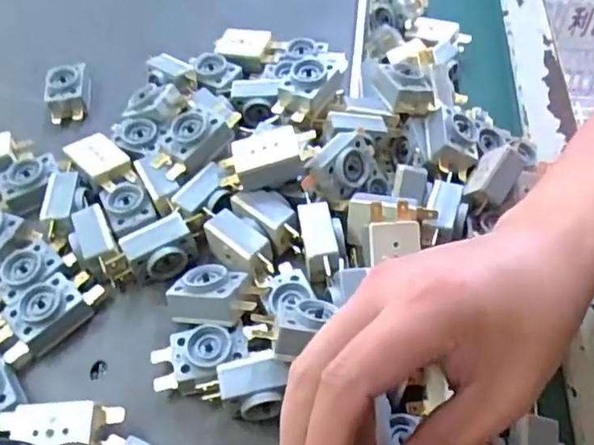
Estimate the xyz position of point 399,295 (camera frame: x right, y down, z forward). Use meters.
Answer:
(0.035, 0.025, 0.200)

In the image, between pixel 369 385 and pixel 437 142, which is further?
pixel 437 142

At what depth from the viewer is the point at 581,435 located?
0.305 metres

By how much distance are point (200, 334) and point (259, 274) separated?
50 mm

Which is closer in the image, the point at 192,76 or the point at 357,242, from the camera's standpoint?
the point at 357,242

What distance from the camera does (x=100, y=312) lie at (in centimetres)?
33.3

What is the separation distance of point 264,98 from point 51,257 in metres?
0.166

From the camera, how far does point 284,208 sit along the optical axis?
0.332m

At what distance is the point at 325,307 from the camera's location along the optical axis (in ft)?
0.930

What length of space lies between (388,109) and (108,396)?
0.240 m

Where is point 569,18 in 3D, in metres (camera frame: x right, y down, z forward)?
(0.423, -0.318, 0.917)

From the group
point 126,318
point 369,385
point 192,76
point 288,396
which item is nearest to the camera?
point 369,385

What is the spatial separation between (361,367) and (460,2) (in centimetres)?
59.6

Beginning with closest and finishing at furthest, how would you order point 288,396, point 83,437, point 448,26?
point 288,396 < point 83,437 < point 448,26

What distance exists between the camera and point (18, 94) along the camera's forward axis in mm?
447

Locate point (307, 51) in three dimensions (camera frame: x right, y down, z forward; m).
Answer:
(0.008, -0.123, 0.426)

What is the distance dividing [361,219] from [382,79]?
0.114 meters

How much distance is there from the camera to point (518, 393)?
204 millimetres

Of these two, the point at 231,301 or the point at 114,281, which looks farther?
the point at 114,281

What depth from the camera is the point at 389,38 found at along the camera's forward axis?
0.460m

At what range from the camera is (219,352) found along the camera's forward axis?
0.955 feet

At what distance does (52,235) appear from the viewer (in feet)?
1.123

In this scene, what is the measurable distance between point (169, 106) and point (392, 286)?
0.240m
